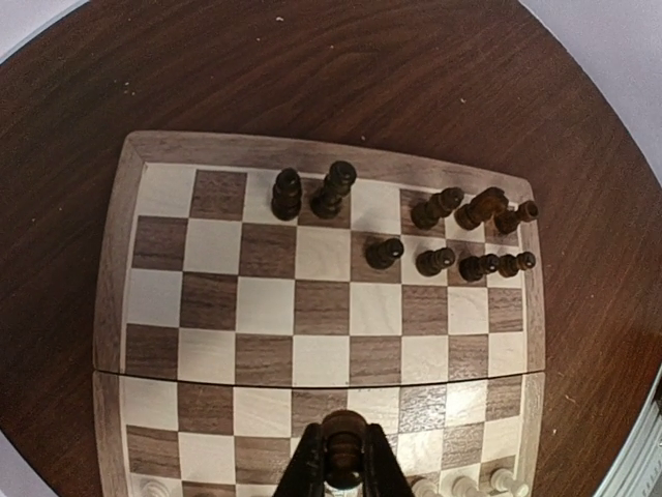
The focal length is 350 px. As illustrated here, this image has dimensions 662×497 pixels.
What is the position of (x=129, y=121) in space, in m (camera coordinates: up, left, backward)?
(0.097, 0.150, -0.205)

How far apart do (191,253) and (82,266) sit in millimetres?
86

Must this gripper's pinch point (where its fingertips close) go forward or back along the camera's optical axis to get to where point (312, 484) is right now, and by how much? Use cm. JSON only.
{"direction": "back", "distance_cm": 2.9}

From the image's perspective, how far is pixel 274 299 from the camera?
182 mm

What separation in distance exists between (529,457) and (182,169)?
298 mm

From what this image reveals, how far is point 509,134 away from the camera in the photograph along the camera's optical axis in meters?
0.275

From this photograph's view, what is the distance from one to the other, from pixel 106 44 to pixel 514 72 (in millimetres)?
390

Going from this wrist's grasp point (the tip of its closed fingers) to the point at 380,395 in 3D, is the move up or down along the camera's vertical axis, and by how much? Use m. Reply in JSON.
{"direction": "down", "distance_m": 0.023}

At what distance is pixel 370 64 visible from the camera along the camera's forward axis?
0.838 feet

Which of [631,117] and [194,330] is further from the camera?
[631,117]

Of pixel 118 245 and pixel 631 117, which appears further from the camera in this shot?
pixel 631 117

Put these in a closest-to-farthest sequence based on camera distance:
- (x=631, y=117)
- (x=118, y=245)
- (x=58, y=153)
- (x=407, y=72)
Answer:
(x=118, y=245), (x=58, y=153), (x=407, y=72), (x=631, y=117)

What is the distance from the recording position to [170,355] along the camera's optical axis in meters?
0.164

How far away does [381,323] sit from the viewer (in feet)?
0.629

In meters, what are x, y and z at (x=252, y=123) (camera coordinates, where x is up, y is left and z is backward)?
(0.093, 0.060, -0.224)

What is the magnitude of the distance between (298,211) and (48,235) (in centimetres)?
17.5

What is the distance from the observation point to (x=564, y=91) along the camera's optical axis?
1.033 ft

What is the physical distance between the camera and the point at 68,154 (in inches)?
7.49

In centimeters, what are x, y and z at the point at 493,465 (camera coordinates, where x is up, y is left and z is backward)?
(-13.9, -10.3, -19.0)

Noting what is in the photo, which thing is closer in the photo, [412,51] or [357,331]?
[357,331]

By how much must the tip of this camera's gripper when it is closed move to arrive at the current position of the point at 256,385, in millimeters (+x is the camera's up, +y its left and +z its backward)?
(-14, 45, -78)

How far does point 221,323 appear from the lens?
0.568 feet

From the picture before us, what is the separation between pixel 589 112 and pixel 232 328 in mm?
439

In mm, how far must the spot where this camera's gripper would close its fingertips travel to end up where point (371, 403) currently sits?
95

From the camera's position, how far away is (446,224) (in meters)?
0.213

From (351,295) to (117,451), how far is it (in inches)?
6.38

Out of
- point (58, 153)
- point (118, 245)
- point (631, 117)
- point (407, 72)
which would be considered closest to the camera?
point (118, 245)
